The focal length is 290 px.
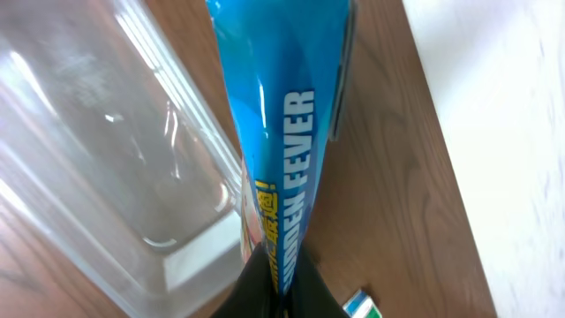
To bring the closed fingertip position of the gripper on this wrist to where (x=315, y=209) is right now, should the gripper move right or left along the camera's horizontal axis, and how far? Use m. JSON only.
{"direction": "right", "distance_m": 0.048}

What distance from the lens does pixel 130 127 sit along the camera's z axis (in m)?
0.283

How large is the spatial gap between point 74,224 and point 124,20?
0.662ft

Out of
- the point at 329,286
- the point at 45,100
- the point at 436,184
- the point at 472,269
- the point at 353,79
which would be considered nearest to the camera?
the point at 45,100

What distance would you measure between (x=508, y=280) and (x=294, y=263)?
2.062 ft

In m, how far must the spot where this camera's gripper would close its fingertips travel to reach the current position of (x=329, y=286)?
0.364

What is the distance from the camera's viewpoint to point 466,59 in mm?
332

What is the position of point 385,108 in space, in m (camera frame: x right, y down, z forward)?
(0.150, -0.071, 0.408)

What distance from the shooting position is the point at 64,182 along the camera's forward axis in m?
0.268

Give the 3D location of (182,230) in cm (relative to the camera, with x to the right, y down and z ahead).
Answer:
(-10.9, 8.1, 31.9)

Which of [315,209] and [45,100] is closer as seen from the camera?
[45,100]

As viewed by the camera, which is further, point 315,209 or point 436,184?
point 436,184

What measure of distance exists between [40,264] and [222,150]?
20.4 cm

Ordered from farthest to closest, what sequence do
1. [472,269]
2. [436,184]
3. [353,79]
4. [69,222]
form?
[472,269], [436,184], [353,79], [69,222]

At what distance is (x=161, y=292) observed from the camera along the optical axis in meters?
0.313

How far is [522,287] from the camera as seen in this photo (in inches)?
19.28

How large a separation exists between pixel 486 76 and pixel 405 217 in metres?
0.235

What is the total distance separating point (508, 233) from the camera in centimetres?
44.7

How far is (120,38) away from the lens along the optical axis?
269mm

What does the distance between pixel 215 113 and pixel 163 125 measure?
0.056 meters

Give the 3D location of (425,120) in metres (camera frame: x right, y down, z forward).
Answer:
(0.225, -0.058, 0.443)

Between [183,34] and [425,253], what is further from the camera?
[425,253]

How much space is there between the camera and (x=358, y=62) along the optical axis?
37.8cm

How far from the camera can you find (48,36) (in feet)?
0.813

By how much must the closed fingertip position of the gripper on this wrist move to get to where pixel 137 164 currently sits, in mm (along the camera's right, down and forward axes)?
(-145, -28, 196)

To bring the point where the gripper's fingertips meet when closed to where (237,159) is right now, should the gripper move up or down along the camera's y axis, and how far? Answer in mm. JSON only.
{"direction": "up", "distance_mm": 33}

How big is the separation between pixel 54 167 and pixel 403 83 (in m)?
0.433
